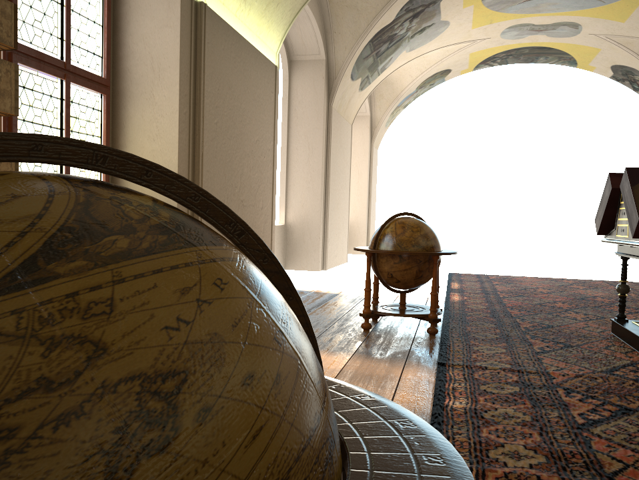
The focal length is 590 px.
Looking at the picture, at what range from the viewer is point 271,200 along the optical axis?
10.5 metres

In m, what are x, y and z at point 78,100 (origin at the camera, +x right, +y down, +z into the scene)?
(-2.70, -1.56, 6.62)

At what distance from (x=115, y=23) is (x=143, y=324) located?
297 inches

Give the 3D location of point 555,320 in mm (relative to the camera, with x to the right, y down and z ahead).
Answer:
(3259, 1114, 8179)

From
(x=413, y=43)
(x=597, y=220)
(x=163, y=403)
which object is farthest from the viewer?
(x=413, y=43)

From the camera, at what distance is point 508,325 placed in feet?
25.1

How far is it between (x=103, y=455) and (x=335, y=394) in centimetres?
71

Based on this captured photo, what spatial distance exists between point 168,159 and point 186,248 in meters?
6.69

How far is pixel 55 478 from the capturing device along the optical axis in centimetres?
49

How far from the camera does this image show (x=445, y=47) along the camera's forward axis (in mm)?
19720

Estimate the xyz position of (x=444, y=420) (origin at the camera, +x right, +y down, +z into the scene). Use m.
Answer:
(0.82, 1.19, 3.88)

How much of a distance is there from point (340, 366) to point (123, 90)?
4.38 meters

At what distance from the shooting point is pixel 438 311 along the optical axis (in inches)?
286

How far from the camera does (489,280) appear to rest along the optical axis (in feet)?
44.5

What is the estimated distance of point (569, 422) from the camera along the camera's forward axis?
393 cm

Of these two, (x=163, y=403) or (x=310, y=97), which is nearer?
(x=163, y=403)

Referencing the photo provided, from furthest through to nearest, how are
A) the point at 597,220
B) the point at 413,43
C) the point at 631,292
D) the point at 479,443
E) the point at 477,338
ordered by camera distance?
the point at 413,43
the point at 631,292
the point at 597,220
the point at 477,338
the point at 479,443

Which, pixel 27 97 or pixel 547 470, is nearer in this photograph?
pixel 547 470

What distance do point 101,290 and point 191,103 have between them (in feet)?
23.4

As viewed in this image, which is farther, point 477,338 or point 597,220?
point 597,220

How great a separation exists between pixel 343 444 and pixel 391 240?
6.17 meters

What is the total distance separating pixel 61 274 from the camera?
0.59 m

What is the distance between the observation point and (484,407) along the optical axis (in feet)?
13.8
